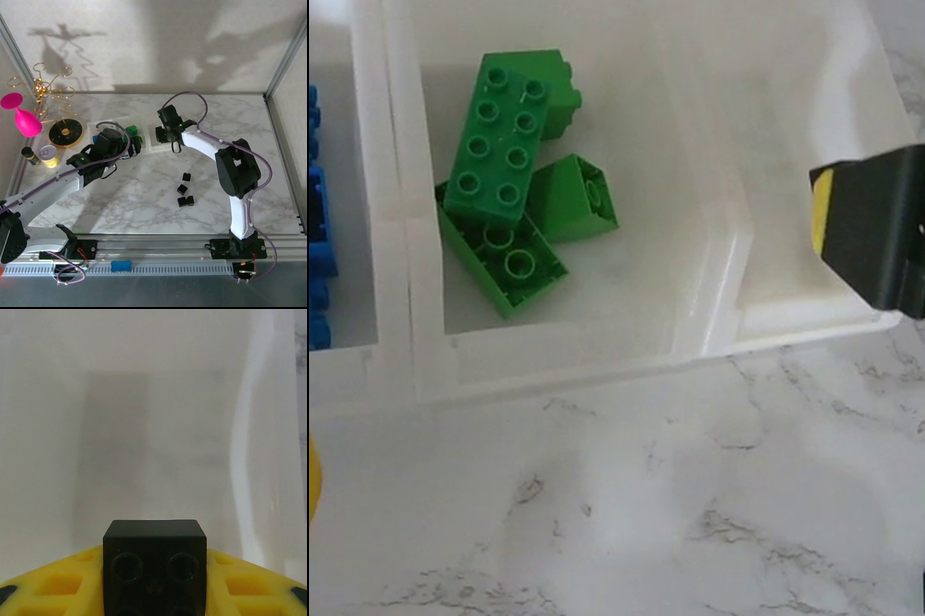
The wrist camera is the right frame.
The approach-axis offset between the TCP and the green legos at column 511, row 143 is 7 inches.
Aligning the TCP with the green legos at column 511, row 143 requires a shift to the left.
